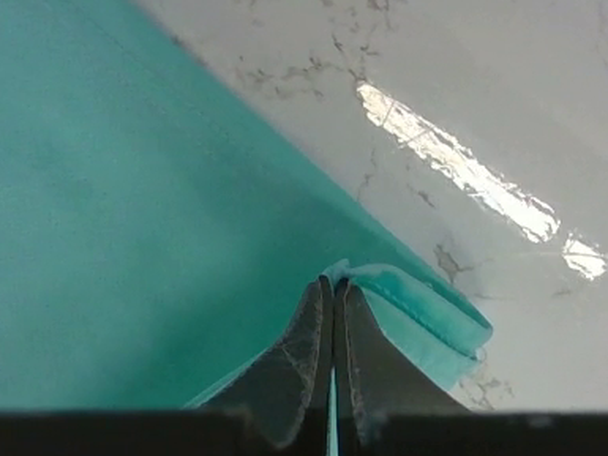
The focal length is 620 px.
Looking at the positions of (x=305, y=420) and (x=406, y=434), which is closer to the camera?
(x=406, y=434)

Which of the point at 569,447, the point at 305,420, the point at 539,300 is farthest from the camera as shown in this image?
the point at 539,300

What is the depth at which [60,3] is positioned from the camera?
17.0cm

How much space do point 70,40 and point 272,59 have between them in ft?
0.18

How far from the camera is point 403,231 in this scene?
18.6 cm

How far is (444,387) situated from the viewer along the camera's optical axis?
0.20 metres

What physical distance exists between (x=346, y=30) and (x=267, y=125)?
35mm

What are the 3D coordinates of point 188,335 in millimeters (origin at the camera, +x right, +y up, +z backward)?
(-35, -33, -194)

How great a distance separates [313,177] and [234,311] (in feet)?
0.16

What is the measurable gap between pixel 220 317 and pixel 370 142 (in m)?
0.07

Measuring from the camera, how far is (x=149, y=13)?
17.0 cm

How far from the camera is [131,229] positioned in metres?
0.18

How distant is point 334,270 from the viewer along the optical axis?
0.18 m

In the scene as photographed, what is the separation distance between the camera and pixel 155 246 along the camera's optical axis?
18.7 cm

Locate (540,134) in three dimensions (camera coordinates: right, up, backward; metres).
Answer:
(0.070, 0.028, -0.179)

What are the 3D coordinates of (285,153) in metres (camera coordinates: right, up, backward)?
(-0.005, 0.022, -0.179)

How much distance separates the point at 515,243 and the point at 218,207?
91mm

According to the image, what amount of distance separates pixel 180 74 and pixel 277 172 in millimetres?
38

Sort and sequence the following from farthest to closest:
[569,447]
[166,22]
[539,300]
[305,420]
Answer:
[539,300] → [166,22] → [305,420] → [569,447]

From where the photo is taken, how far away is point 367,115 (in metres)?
0.18

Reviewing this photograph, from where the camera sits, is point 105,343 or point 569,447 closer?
point 569,447

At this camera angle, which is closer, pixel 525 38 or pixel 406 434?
pixel 406 434

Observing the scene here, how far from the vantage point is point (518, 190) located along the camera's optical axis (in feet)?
0.60
